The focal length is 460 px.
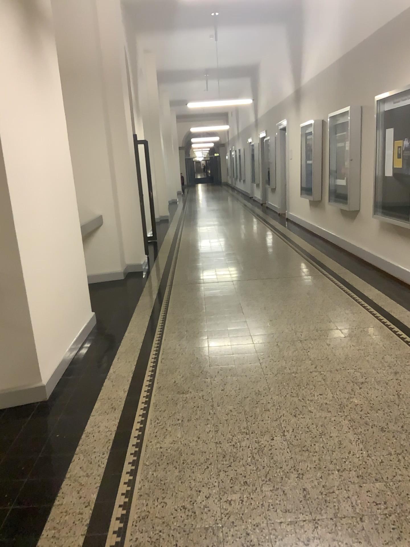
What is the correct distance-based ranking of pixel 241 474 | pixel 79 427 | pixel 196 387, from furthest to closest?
pixel 196 387 > pixel 79 427 > pixel 241 474

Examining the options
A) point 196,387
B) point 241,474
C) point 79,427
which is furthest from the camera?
point 196,387

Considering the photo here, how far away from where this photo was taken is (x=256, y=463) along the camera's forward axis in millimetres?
2371

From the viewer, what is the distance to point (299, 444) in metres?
2.51

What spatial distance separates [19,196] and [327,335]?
2.72 metres

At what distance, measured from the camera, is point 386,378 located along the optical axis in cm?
316

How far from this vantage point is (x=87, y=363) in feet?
12.3

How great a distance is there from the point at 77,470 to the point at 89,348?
1.74 m

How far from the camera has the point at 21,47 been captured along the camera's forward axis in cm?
327

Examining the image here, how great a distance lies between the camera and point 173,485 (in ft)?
7.38

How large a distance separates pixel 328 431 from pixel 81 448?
1415 mm

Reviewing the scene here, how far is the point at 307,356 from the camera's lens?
3.60 metres

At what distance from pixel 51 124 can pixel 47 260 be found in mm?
1168

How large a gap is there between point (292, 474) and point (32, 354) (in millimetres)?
1910

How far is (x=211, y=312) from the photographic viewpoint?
484 cm

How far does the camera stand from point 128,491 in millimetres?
2227

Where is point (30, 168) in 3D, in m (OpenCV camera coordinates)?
(-1.23, -0.70, 3.21)

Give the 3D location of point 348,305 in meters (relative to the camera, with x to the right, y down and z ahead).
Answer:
(1.50, 0.40, 4.74)

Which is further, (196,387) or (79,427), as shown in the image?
(196,387)

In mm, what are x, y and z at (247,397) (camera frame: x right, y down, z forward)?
(291, 867, 3043)

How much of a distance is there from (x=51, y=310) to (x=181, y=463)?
1.66m

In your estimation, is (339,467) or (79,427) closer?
(339,467)
